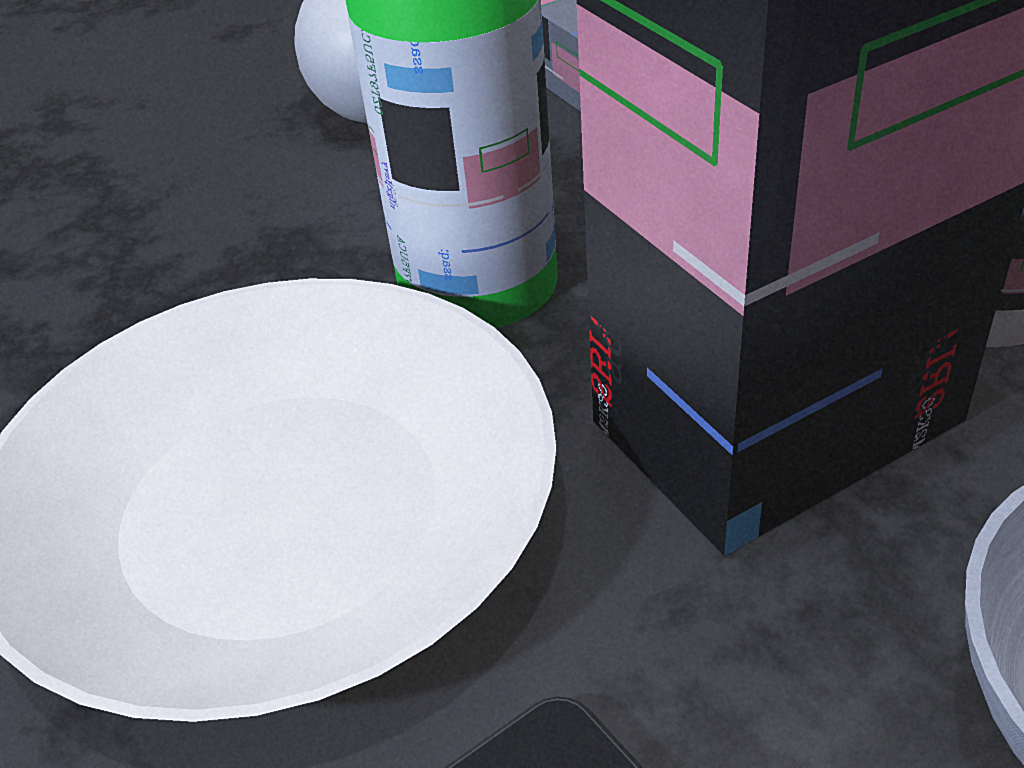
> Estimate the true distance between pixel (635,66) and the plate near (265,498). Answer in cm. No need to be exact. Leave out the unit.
17
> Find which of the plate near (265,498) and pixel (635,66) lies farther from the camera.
plate near (265,498)
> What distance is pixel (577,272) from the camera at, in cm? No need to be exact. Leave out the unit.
41
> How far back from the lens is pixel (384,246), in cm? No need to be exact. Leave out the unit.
43
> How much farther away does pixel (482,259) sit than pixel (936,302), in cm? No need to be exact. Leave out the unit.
8
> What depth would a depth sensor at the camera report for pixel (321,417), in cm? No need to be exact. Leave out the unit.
35
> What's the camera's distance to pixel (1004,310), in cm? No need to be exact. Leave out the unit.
35
